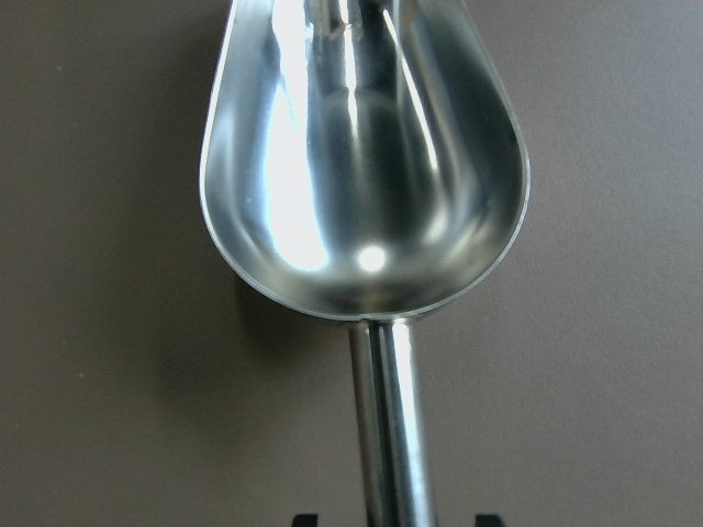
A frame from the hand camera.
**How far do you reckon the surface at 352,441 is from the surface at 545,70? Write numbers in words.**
sixteen centimetres

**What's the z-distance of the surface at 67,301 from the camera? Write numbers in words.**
eighteen centimetres

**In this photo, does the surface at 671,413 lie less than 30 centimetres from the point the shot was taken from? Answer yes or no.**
yes

